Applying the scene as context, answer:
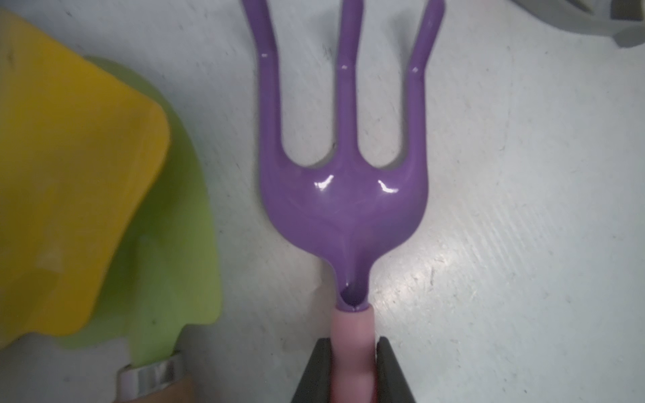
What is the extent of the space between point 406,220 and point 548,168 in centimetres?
8.1

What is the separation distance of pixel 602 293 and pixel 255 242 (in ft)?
0.584

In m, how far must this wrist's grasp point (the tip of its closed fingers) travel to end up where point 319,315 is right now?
0.012

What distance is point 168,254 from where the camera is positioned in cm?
8.6

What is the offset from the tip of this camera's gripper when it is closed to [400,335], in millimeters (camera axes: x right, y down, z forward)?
(28, 2, 7)

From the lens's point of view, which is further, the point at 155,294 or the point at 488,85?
the point at 488,85

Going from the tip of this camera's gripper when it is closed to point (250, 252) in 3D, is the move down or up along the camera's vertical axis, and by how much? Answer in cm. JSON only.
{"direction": "up", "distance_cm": 3.5}

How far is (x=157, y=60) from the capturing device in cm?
8.8

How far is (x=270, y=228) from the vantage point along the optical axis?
0.306 ft

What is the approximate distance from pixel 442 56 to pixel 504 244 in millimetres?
88

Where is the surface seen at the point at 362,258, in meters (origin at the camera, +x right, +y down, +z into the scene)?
(0.010, 0.018, 0.094)

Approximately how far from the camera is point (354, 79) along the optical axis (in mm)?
95

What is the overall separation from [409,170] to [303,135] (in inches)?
1.87

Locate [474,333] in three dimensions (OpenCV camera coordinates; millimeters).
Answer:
(65, 54, 108)

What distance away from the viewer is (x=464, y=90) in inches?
4.19

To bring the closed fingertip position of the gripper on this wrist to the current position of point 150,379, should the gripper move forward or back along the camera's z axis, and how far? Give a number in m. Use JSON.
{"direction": "back", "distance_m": 0.018}

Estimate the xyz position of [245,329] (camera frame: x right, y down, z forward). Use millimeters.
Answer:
(-38, 45, 92)

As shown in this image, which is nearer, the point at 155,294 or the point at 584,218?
the point at 155,294

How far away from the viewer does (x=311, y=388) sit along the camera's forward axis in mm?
65

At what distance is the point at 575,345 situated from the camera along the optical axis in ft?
0.383

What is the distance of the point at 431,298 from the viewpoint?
0.104 meters

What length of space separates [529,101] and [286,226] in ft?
0.430

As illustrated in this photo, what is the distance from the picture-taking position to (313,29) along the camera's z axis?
3.74 inches

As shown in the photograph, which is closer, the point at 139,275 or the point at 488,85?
the point at 139,275

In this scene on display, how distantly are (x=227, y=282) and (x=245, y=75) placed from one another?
79mm
